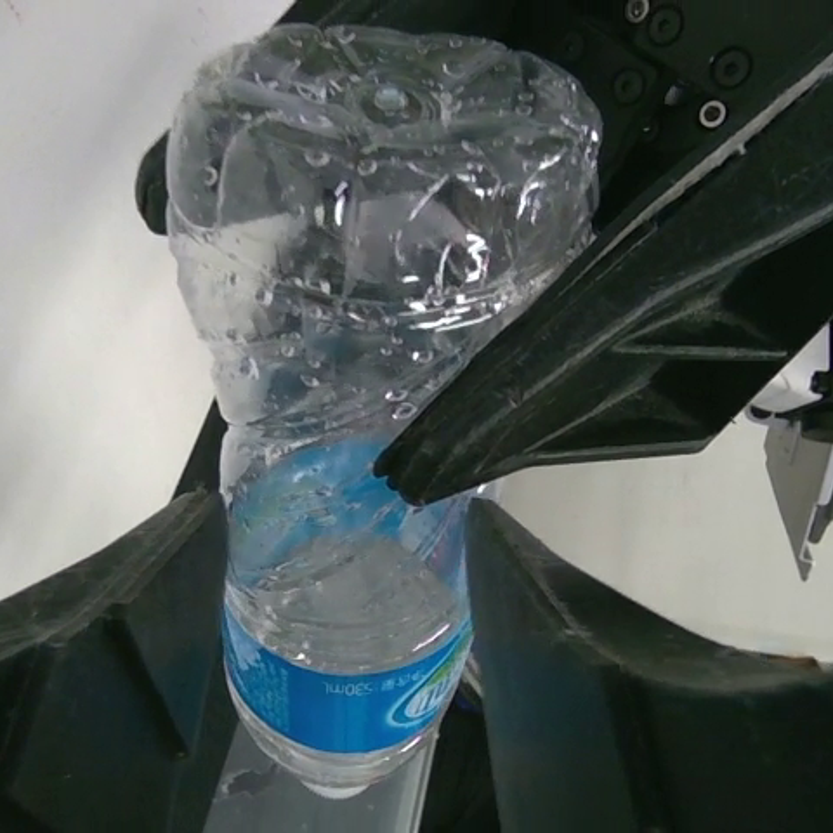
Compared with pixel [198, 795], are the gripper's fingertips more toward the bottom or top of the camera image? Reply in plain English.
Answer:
The gripper's fingertips are closer to the top edge than pixel [198, 795].
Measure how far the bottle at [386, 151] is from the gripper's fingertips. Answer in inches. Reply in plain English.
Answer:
Measured from the fingertips, the bottle at [386, 151] is 2.9 inches away.
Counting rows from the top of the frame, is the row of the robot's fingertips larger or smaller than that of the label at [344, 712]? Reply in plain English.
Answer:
The row number is smaller for the robot's fingertips.
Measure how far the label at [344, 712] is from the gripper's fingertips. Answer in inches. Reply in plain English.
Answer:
Measured from the fingertips, the label at [344, 712] is 1.7 inches away.
